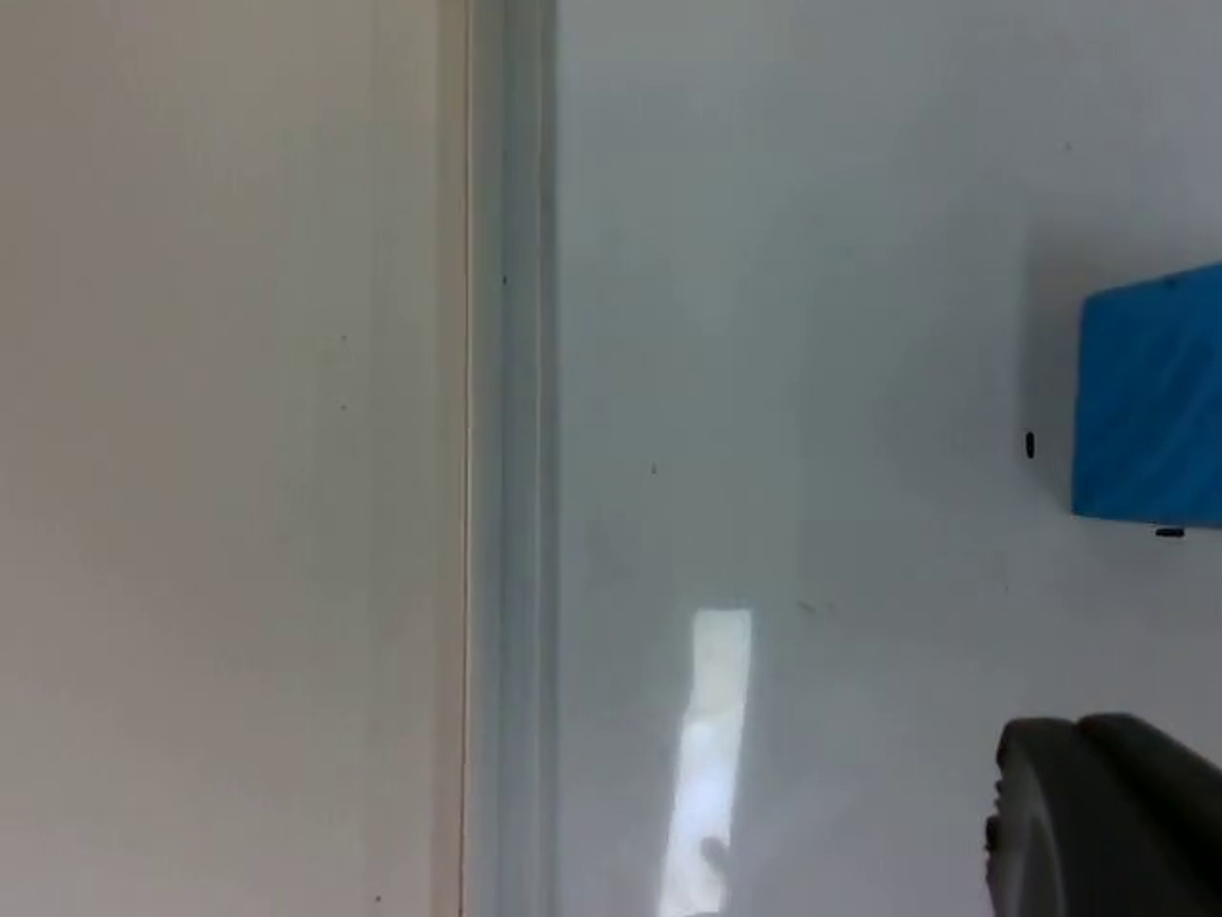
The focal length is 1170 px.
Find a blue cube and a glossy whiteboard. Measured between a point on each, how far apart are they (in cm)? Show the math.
Blue cube: at (1154, 398), depth ≈ 23.9 cm
Glossy whiteboard: at (800, 381), depth ≈ 25.1 cm
Offset across the image ≈ 7.0 cm
Depth offset = 25.1 - 23.9 = 1.2 cm
Total distance = sqrt(offset across the image^2 + depth offset^2) = sqrt(7.0^2 + 1.2^2) = 7.1 cm
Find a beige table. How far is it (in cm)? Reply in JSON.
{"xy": [209, 461], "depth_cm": 21.6}
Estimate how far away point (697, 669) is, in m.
0.240
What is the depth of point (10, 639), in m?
0.205
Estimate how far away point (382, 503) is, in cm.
22.5
